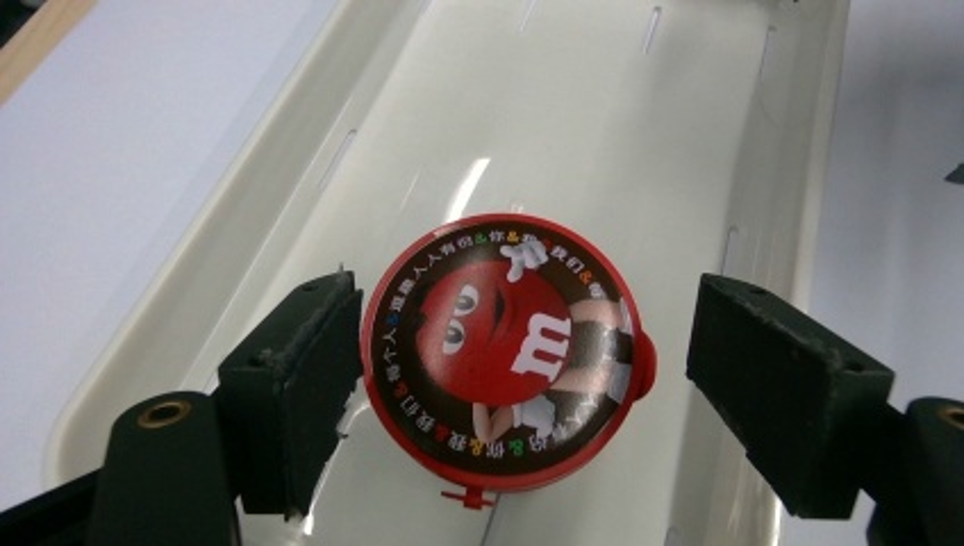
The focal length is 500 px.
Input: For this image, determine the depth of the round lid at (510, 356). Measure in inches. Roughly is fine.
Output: 4in
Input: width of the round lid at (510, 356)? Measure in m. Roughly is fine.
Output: 0.06m
